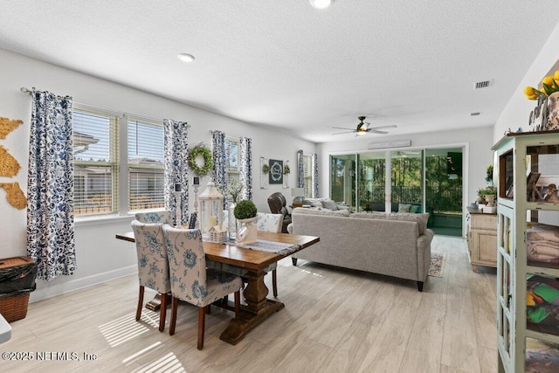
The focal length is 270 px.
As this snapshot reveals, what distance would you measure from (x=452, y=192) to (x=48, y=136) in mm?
8176

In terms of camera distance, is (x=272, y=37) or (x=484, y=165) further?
(x=484, y=165)

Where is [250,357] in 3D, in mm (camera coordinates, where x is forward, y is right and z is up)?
(2064, -227, -1331)

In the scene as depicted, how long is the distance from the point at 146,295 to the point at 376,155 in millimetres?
6986

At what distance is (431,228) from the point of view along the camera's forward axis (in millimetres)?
7188

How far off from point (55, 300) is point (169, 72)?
3.02 metres

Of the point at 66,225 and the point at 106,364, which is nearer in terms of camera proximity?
the point at 106,364

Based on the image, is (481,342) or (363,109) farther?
(363,109)

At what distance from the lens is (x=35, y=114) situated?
295 centimetres

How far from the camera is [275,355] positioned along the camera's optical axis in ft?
6.88

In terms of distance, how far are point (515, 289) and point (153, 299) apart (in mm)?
3203

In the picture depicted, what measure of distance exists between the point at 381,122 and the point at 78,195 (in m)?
5.80

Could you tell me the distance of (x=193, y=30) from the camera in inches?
95.9

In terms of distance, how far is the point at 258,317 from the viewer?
2516 millimetres

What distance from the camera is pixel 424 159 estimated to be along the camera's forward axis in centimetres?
727

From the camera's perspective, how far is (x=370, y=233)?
3555 mm

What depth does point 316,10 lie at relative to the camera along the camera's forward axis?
2152 millimetres

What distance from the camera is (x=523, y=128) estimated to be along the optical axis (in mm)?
3281

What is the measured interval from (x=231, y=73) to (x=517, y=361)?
3.59m

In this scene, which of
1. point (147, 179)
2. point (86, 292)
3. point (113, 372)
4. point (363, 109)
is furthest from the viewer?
point (363, 109)

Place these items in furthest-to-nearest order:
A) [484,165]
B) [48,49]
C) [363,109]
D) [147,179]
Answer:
[484,165], [363,109], [147,179], [48,49]

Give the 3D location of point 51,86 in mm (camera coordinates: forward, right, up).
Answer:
(3156, -2704, 1194)

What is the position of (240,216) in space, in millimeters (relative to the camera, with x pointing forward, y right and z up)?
(2492, -365, -279)
